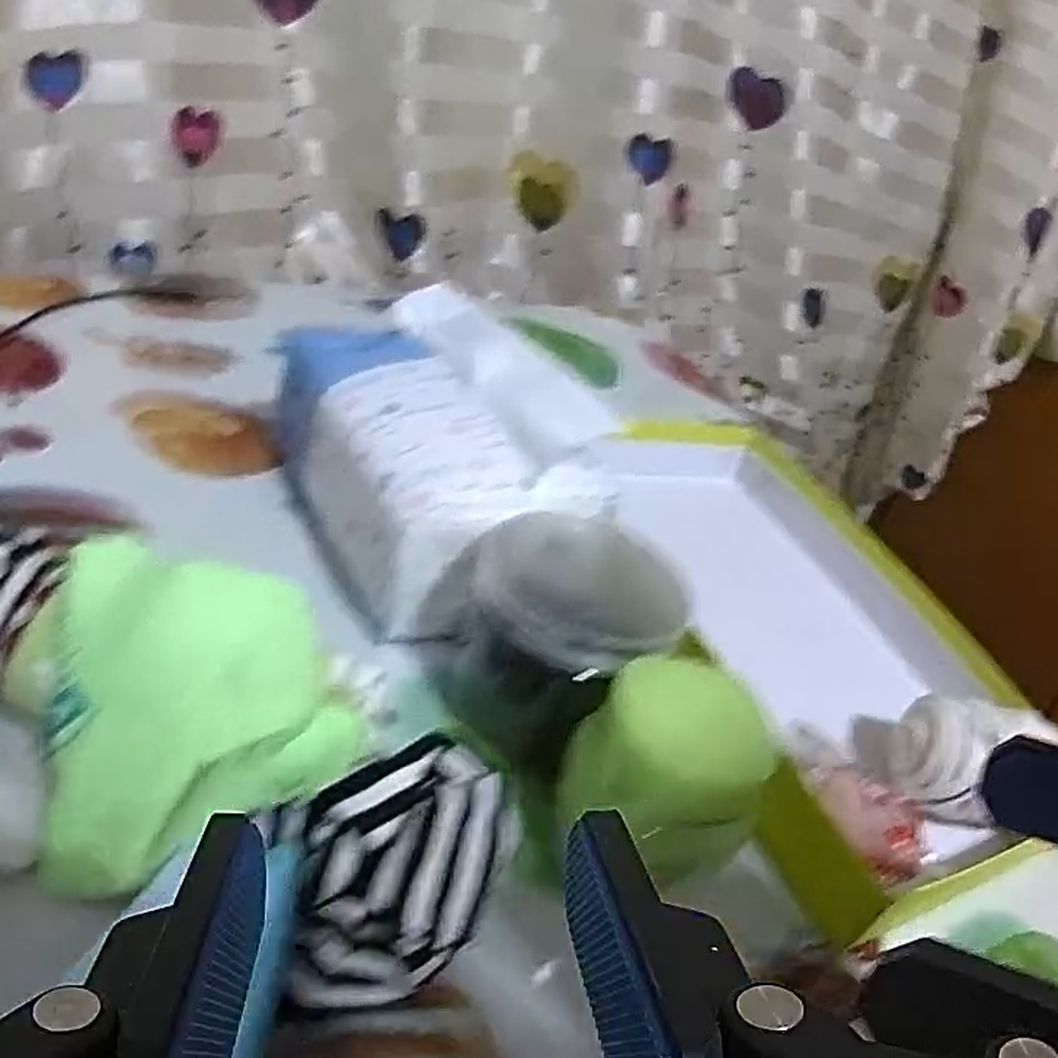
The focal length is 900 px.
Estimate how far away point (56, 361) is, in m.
0.442
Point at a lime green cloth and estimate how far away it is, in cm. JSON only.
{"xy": [181, 693], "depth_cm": 23.2}
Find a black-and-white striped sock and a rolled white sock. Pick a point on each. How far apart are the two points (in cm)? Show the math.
Black-and-white striped sock: at (396, 882), depth ≈ 20.8 cm
Rolled white sock: at (919, 745), depth ≈ 28.8 cm
Difference across the image ≈ 19.0 cm
Depth difference = 28.8 - 20.8 = 8.0 cm
Distance = √(difference across the image² + depth difference²) = √(19.0² + 8.0²) = 20.6 cm
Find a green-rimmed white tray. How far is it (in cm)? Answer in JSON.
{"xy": [777, 562], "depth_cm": 43.0}
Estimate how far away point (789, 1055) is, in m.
0.069
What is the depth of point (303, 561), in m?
0.350
